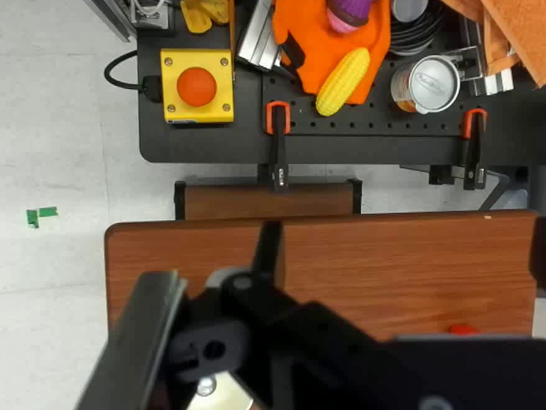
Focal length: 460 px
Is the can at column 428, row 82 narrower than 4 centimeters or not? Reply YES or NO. NO
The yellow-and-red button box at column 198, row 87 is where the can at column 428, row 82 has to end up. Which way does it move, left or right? left
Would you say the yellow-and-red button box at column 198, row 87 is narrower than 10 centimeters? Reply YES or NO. YES
